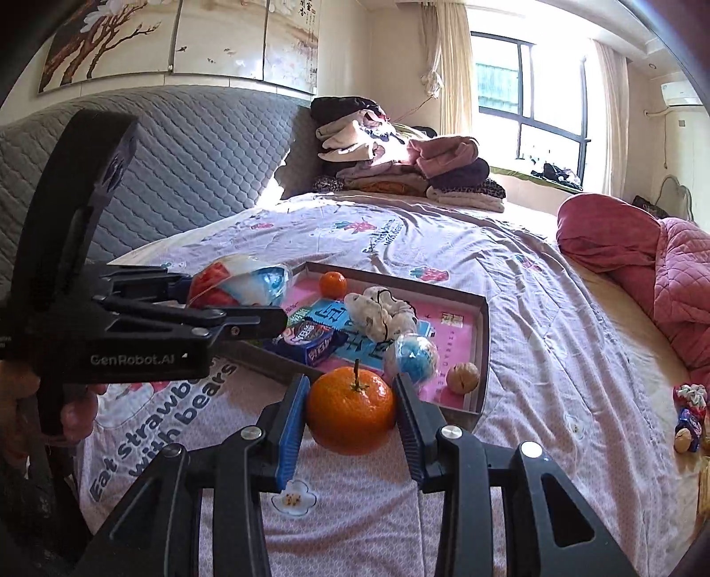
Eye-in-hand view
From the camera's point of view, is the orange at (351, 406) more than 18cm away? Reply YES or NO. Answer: NO
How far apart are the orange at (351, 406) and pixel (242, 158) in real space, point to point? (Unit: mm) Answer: ~1149mm
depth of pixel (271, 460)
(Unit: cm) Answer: Pixel (271, 460) sits about 6.7cm away.
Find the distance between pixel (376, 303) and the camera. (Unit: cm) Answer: Depth: 28.5cm.
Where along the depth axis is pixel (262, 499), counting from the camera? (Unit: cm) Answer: I'd estimate 15.7cm.
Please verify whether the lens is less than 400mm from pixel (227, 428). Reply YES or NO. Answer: YES
